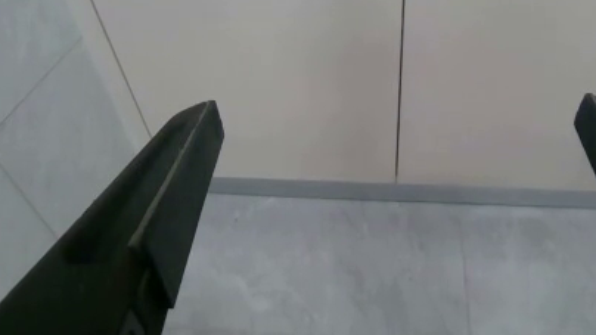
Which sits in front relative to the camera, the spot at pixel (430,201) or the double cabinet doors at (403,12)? double cabinet doors at (403,12)
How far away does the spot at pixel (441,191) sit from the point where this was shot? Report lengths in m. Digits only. 0.915
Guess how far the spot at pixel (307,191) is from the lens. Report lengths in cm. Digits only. 98.8
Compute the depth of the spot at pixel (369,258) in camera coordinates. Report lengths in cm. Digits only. 89.7
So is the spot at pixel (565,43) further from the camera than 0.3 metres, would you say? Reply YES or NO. YES
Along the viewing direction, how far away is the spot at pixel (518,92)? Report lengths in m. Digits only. 0.658
